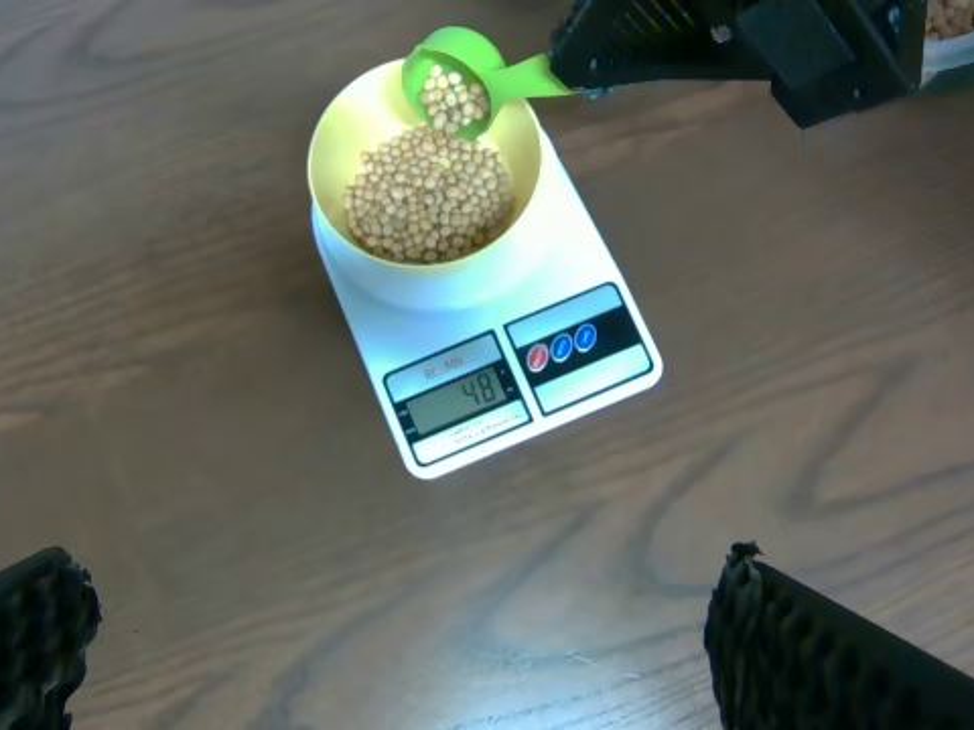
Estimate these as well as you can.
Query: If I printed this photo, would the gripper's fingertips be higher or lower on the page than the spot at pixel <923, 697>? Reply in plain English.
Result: The gripper's fingertips are higher in the photo.
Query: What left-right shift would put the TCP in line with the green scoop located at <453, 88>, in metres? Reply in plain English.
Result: Around 0.019 m to the right.
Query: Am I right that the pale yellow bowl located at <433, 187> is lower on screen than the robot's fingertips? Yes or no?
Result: No.
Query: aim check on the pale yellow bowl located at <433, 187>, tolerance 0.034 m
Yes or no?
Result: Yes
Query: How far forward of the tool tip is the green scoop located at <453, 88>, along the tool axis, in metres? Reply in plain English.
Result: Approximately 0.221 m.
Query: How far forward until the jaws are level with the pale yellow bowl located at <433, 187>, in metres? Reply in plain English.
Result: Close to 0.299 m.
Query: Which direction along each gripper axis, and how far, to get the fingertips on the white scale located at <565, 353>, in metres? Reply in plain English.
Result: Measured from the fingertips in gripper coordinates, the white scale located at <565, 353> lies 0.087 m to the right, 0.081 m down and 0.258 m forward.
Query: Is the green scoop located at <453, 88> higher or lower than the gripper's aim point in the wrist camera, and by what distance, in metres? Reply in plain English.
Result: Shift 0.056 m up to line up.
